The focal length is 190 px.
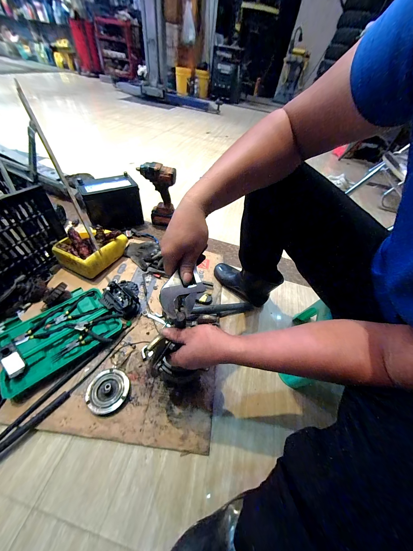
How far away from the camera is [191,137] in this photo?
2174 mm

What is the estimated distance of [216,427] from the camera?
492mm

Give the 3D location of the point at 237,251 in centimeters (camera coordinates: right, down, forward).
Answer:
(15.1, -11.8, 93.4)

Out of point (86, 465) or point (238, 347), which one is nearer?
point (238, 347)

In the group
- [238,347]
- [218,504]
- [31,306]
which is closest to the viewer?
[238,347]

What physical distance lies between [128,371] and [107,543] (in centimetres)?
30.6

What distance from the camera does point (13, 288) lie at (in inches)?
24.10

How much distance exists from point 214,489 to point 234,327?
39.4cm

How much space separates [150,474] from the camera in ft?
1.423

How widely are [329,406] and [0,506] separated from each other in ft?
2.561

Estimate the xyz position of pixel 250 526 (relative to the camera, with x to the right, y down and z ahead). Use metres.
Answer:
(0.057, 0.329, 0.249)

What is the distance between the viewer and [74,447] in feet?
1.466

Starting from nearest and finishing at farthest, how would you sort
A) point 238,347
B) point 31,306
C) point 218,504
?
point 238,347
point 218,504
point 31,306

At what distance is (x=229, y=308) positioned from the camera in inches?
26.95

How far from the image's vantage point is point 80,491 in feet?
1.342

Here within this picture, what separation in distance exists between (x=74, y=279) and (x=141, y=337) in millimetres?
357

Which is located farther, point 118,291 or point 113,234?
point 113,234

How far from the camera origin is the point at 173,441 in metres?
0.464

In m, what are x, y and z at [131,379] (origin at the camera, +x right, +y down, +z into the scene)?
(-0.214, 0.295, 0.539)

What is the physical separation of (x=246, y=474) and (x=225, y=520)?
0.347ft

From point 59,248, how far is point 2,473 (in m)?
0.606

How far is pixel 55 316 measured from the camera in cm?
61.2

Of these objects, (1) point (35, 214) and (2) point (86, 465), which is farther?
(1) point (35, 214)
